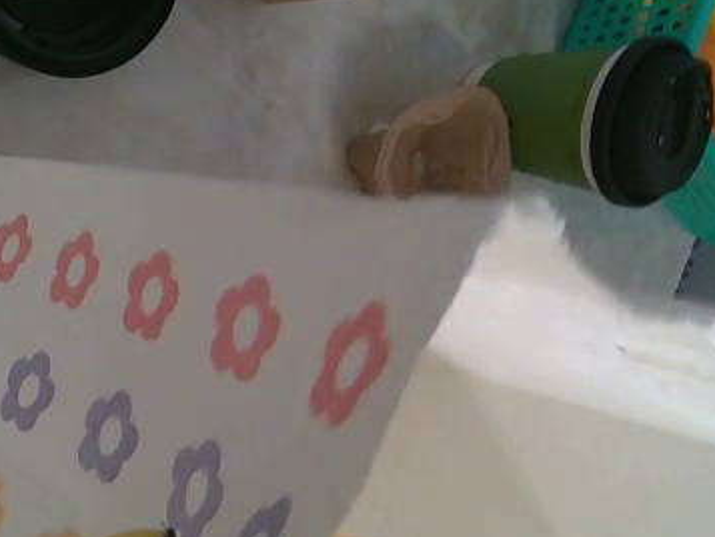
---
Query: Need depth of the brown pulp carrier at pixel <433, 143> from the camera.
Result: Relative to the camera, the brown pulp carrier at pixel <433, 143> sits at a depth of 44.9 centimetres.
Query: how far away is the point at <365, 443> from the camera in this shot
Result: From the viewpoint of this photo, the point at <365, 443> is 8.4 centimetres away.
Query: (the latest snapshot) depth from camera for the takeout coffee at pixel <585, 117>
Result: The camera depth at the takeout coffee at pixel <585, 117> is 42.1 centimetres.
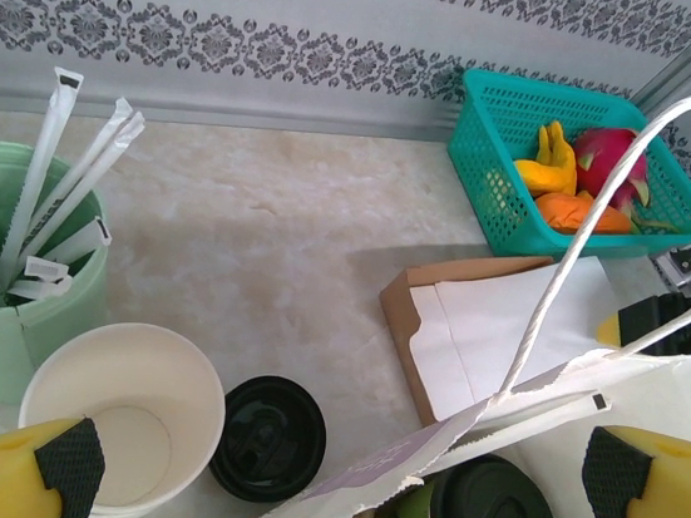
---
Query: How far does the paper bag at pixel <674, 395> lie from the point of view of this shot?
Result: The camera sees the paper bag at pixel <674, 395> at a depth of 24.8 centimetres.
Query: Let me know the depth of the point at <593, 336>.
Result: In camera coordinates, the point at <593, 336> has a depth of 60.1 centimetres.
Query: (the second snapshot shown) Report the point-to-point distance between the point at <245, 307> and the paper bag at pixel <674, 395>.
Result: A string stretched from the point at <245, 307> to the paper bag at pixel <674, 395> would measure 32.8 centimetres.
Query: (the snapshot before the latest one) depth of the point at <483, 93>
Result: From where the picture was taken, the point at <483, 93> is about 43.7 centimetres away.
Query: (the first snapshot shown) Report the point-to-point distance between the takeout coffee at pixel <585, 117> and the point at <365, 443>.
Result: The point at <365, 443> lies at a distance from the takeout coffee at pixel <585, 117> of about 36.8 centimetres.
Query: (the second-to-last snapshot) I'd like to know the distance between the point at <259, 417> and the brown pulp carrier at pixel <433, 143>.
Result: The distance separating the point at <259, 417> and the brown pulp carrier at pixel <433, 143> is roughly 36.8 centimetres.
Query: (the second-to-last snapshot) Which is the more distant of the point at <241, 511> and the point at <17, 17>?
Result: Of the two, the point at <241, 511> and the point at <17, 17>, the farther is the point at <17, 17>.
